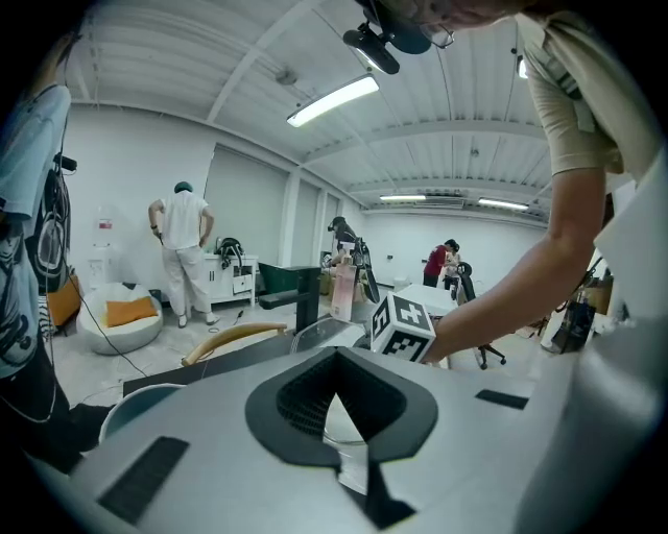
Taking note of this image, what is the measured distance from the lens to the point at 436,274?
109.45 inches

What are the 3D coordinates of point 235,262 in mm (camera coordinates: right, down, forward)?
(-1344, -69, 1940)

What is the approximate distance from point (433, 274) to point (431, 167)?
2187mm

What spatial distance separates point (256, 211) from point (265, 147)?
46.32 inches

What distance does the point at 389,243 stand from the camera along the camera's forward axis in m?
4.85

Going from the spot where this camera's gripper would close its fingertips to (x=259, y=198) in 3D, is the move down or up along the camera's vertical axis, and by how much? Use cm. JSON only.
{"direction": "up", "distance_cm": 137.0}

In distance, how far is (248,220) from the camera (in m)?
2.61

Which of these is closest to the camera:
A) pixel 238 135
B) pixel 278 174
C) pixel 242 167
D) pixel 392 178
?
pixel 238 135

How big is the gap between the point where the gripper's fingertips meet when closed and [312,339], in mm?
303

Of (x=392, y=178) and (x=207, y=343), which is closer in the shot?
(x=207, y=343)

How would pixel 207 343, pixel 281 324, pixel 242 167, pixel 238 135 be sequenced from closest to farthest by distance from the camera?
pixel 207 343 < pixel 281 324 < pixel 238 135 < pixel 242 167

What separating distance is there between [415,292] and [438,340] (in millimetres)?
2100

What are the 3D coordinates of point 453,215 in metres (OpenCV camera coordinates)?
(3.489, -1.513, 3.746)

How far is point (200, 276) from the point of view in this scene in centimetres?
143.4

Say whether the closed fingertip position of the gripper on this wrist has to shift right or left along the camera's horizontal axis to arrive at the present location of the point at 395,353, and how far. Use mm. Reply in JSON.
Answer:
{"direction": "right", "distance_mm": 68}

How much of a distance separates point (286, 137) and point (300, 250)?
2.42 metres

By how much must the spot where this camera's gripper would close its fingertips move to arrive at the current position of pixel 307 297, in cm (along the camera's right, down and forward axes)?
(-6.8, 1.8, 24.7)

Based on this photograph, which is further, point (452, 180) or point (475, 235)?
point (475, 235)

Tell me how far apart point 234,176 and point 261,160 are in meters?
0.62

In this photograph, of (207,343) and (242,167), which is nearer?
(207,343)

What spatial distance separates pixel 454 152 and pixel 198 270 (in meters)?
4.06

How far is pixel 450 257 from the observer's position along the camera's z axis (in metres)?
2.79

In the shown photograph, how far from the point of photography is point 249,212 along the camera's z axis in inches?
101.75

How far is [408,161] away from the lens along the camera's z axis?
2529mm

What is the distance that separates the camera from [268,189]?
2787 millimetres

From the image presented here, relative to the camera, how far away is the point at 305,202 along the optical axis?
3598 mm

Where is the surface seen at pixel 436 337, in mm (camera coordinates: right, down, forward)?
(139, 95, 177)
